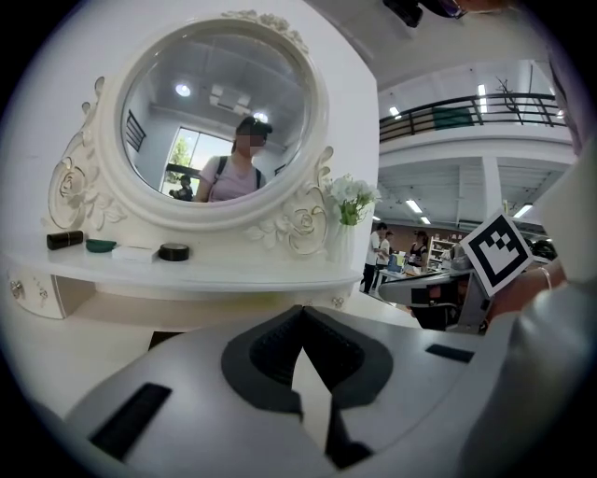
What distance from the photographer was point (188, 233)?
21.3 cm

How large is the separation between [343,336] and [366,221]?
22.98 inches

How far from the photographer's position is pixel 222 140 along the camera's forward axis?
227mm

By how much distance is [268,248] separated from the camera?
305 mm

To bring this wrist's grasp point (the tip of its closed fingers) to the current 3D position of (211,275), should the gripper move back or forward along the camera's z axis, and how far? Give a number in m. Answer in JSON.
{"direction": "forward", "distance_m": 0.060}

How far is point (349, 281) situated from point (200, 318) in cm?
27.9

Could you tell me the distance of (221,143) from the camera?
227 millimetres

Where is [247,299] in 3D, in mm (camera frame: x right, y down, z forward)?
(-116, 135, 282)

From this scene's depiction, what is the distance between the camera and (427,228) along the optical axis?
357.9 cm

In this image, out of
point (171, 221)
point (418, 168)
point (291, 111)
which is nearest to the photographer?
point (171, 221)

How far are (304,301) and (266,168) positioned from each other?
0.278 metres

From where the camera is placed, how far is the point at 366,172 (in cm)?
53.0

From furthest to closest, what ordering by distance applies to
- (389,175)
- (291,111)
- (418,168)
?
(389,175)
(418,168)
(291,111)

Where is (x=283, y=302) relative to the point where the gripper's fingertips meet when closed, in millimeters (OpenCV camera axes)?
(-43, 78, 155)

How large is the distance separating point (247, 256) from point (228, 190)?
5.39 inches

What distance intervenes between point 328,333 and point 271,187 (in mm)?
269

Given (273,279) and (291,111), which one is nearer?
(273,279)

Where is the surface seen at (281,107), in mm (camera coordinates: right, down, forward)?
(-50, -335, 286)

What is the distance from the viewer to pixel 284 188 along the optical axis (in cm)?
29.0

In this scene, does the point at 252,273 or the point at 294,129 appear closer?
the point at 252,273

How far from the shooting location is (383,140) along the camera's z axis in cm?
242.6

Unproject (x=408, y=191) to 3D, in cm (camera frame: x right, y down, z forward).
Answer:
(283.1, -120.2, 309.7)

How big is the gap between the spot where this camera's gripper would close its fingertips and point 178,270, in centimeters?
18.3

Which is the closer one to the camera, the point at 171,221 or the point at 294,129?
the point at 171,221

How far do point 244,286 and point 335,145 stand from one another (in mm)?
463

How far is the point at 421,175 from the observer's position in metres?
2.277

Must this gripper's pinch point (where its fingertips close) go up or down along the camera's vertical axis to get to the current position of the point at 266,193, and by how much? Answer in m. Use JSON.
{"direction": "up", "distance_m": 0.141}
